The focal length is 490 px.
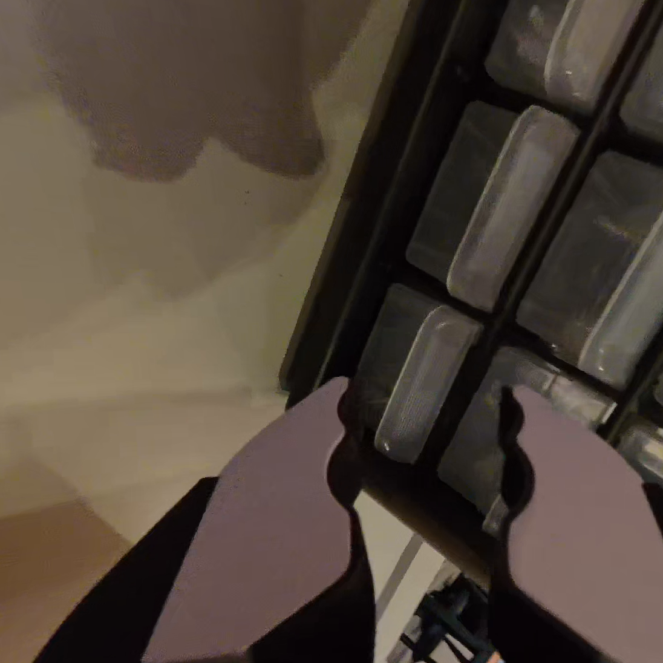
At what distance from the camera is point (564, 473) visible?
8.3 centimetres

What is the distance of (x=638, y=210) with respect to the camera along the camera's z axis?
126 millimetres

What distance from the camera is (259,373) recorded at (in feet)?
0.61

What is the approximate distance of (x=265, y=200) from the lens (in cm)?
15.5

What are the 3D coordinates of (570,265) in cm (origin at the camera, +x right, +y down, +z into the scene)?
(7.0, -1.8, 13.7)

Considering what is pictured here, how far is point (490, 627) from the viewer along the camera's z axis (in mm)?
67

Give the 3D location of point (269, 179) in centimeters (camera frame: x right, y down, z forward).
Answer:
(-1.5, -4.0, 15.4)

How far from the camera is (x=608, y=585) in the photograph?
59mm

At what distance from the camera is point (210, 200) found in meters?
0.14

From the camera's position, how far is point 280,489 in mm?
88

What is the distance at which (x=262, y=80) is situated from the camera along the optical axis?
14.0 centimetres

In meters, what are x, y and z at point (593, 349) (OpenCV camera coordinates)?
(0.069, 0.005, 0.120)
